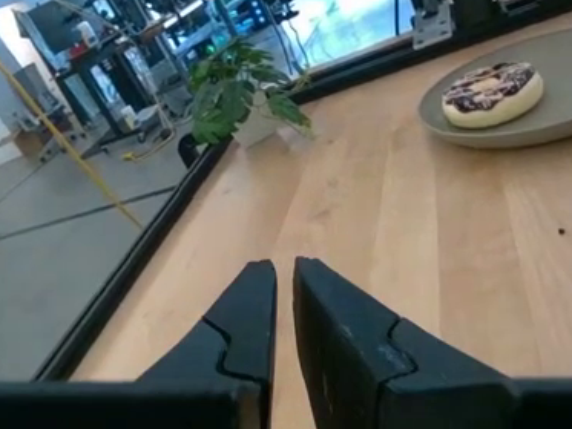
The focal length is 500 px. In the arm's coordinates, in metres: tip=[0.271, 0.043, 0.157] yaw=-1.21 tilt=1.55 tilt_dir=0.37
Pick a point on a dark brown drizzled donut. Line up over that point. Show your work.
Dark brown drizzled donut: at (493, 92)
Where the gripper would land: below the image
Offset right in the image ≈ 0.185 m
Offset up in the image ≈ 0.333 m
Image right, in the arm's axes = (cos(yaw), sin(yaw)) = (cos(-1.21), sin(-1.21)) = (0.353, -0.936)
Image up, in the arm's axes = (-sin(yaw), cos(yaw)) = (0.936, 0.353)
Move = offset right × image right + offset up × image up = 0.185 × (0.353, -0.936) + 0.333 × (0.936, 0.353) = (0.377, -0.056) m
Target = tip + move = (0.271, 0.043) + (0.377, -0.056) = (0.648, -0.013) m
Length of the move = √(0.377² + (-0.056)²) = 0.381 m
Already lined up (within 0.02 m)? 0.381 ≥ 0.02, so no
